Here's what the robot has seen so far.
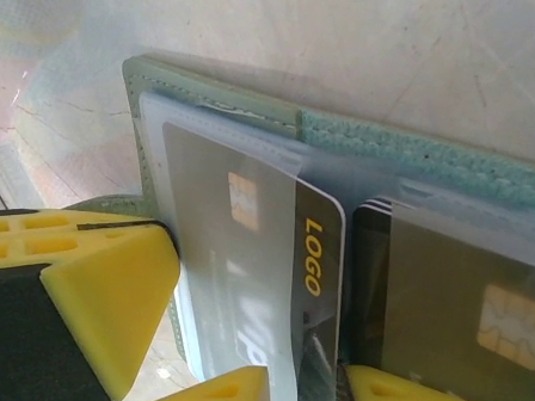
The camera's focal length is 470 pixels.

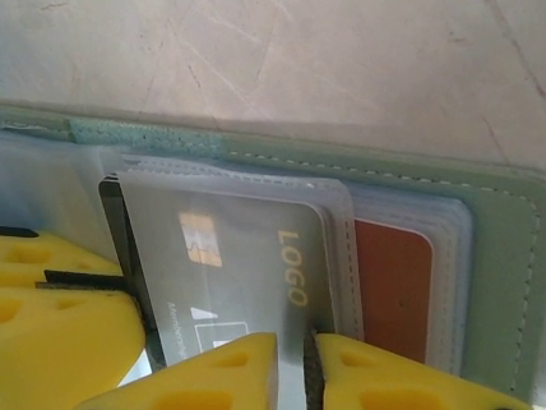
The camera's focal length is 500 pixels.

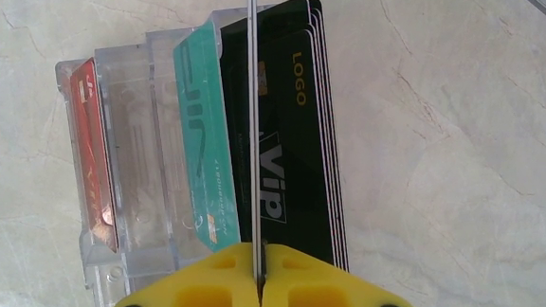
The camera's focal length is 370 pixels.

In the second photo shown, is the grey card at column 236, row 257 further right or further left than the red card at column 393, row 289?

Left.

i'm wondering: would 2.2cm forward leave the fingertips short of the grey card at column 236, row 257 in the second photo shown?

No.

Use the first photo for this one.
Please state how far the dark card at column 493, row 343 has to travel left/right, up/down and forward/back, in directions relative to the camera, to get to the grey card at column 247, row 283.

Left by 4.0cm, up by 0.4cm, forward by 3.5cm.

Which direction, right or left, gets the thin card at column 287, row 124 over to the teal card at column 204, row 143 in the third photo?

Left.

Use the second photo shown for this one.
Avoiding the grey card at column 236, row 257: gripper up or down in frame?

Down.

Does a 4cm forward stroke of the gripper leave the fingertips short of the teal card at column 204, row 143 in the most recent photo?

Yes.

